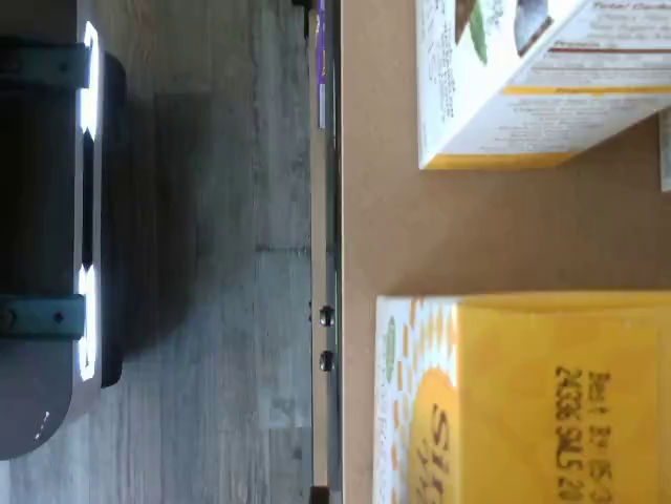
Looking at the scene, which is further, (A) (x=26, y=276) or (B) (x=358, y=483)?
(A) (x=26, y=276)

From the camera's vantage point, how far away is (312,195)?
920 millimetres

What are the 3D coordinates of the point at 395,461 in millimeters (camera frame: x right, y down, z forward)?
(13, 51, 164)

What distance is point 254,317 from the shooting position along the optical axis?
96.6 cm

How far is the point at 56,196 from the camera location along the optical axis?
621mm

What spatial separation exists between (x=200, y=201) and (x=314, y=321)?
0.26 meters

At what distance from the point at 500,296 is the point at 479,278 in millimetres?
135

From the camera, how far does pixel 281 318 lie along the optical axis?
0.97 meters

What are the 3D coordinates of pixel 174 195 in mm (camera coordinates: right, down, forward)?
(-260, -103, 969)

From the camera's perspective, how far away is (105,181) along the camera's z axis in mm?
782

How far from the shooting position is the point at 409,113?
0.795ft

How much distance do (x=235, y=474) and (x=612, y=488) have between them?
0.92 m

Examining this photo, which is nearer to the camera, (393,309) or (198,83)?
(393,309)

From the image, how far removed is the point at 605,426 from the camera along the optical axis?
103 millimetres

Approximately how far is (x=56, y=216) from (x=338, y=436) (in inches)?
18.72

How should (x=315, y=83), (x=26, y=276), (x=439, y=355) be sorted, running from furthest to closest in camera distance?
(x=315, y=83) > (x=26, y=276) > (x=439, y=355)

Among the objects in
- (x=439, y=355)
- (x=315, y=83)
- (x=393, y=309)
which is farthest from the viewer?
(x=315, y=83)

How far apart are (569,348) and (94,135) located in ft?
2.19

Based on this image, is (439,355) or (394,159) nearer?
(439,355)

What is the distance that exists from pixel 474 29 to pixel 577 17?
51 mm

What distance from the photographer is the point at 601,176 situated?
0.25 metres

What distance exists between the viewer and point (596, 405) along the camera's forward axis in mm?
103

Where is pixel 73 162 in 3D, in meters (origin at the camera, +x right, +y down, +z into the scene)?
(-0.266, -0.099, 0.625)
